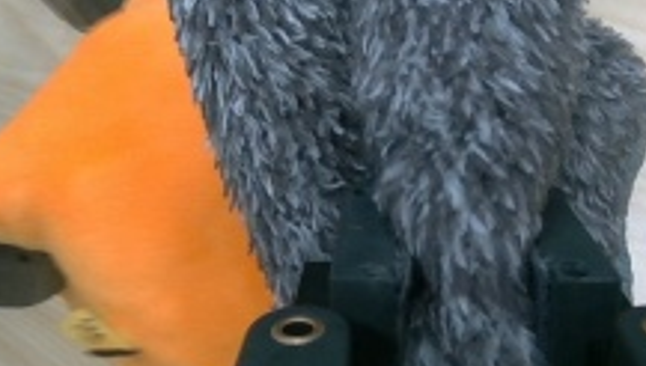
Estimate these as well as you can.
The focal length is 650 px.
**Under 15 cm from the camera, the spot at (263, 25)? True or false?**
true

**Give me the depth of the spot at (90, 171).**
14.1 cm

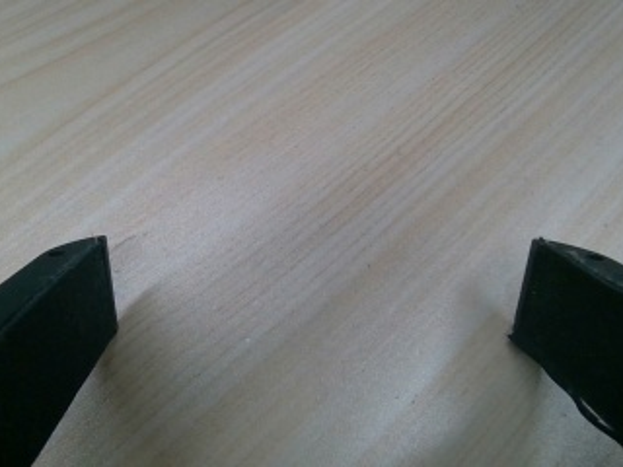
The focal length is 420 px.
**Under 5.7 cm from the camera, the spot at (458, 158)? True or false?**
false

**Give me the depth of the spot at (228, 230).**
11.0 cm

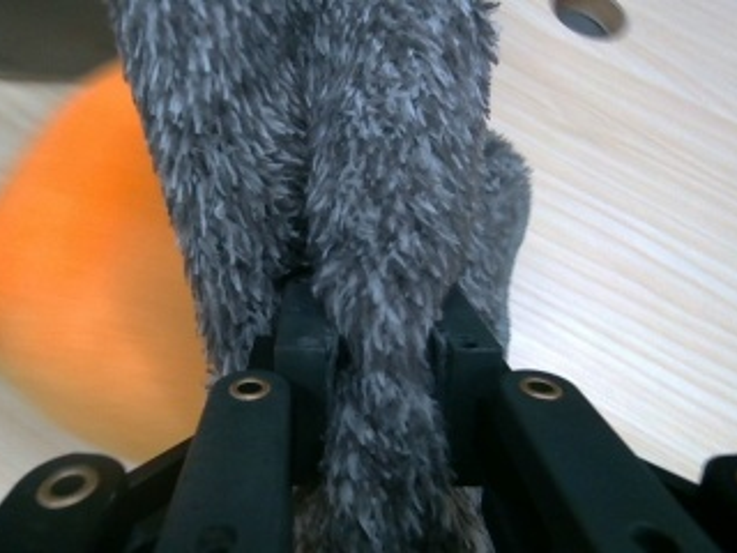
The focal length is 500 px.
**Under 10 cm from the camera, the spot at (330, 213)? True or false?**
true

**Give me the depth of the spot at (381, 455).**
7.6 cm

